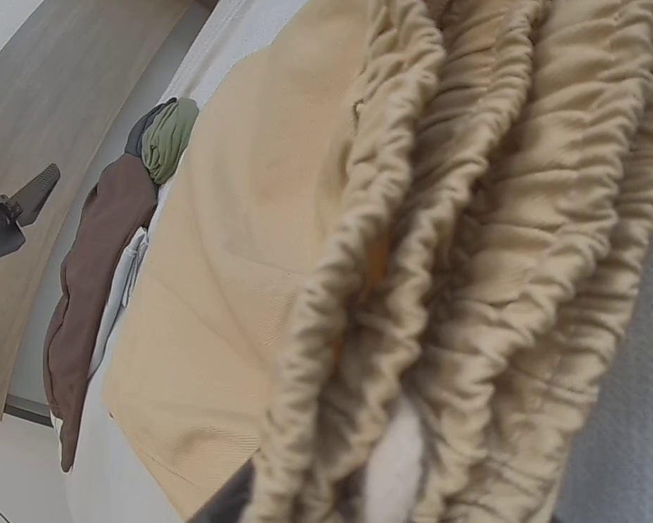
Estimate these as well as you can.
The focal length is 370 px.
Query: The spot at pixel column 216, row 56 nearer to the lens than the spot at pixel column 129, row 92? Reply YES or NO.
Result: YES.
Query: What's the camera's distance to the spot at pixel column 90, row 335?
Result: 15.8 in.
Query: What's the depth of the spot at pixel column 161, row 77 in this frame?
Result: 39.5 in.
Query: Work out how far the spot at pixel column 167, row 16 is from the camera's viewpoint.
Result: 39.6 in.
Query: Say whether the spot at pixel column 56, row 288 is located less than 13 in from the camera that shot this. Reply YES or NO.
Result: NO.
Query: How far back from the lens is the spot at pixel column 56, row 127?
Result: 32.1 in.
